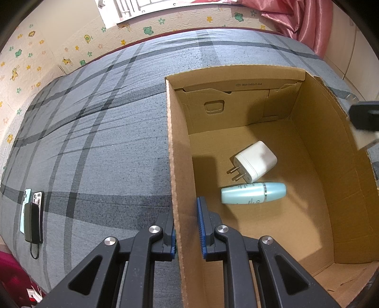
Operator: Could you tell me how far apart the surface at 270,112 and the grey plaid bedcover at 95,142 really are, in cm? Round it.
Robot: They're about 36 centimetres apart.
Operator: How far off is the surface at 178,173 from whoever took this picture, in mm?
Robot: About 103 millimetres.
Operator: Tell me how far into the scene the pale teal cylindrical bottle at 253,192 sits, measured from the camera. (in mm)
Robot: Around 159 millimetres.
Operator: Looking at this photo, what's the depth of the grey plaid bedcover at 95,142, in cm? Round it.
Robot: 28 centimetres.
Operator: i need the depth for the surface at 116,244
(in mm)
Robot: I'd estimate 62 millimetres.
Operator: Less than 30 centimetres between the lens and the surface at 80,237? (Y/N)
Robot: Y
